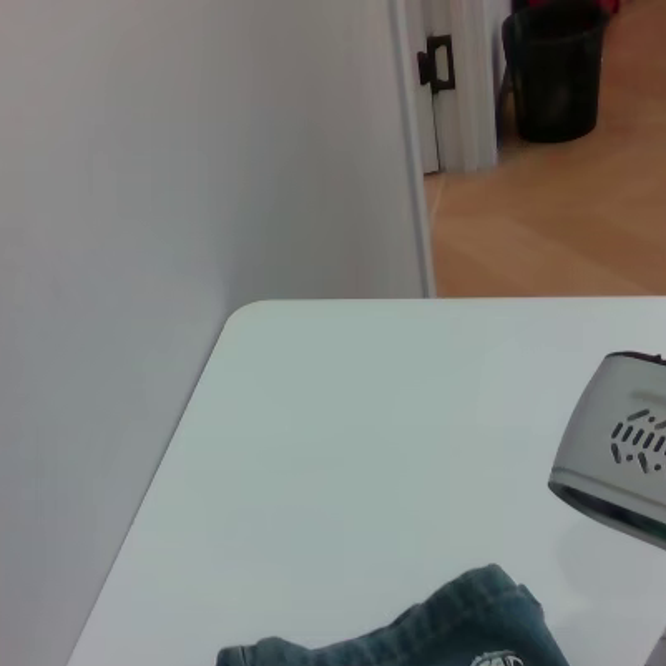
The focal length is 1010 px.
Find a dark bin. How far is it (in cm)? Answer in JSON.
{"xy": [555, 68], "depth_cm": 209.7}
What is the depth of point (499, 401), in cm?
64.5
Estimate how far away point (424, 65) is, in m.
2.125
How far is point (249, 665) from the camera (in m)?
0.521
